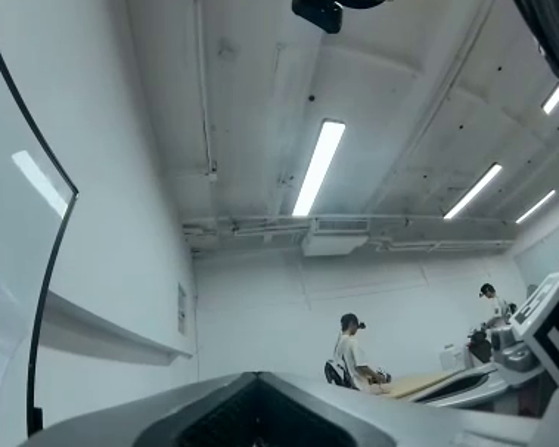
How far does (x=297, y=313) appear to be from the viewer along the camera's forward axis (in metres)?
3.141

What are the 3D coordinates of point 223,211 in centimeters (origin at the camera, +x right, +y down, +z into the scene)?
(-78.9, -18.0, 312.5)

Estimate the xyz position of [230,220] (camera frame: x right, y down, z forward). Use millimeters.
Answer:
(-644, -48, 2936)

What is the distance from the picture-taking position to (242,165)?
265.7cm

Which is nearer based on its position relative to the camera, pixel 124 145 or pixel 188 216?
pixel 124 145

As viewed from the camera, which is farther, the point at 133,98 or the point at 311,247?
the point at 311,247

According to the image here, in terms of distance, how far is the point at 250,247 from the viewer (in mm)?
3631

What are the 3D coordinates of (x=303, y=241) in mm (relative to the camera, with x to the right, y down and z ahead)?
(394, 289, 3699)

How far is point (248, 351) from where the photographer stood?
2.693m

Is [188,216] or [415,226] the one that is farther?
[415,226]

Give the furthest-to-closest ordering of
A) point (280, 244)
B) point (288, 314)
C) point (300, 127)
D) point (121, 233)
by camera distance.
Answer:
point (280, 244), point (288, 314), point (300, 127), point (121, 233)

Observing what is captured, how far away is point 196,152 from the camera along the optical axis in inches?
87.24

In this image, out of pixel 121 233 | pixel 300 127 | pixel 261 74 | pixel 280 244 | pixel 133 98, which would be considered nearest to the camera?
pixel 121 233

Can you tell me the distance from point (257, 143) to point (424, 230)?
12.272 ft

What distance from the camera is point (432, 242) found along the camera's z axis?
4.047 meters

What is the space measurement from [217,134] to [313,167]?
1050 millimetres

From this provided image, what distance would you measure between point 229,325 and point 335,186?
8.221 feet

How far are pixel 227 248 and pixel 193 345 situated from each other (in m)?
1.631

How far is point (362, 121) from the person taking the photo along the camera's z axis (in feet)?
8.254

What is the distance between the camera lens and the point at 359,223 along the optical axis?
3.624 m

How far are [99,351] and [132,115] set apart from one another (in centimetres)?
153.4

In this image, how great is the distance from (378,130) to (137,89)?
8.342ft

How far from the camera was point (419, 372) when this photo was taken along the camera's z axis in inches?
111.37
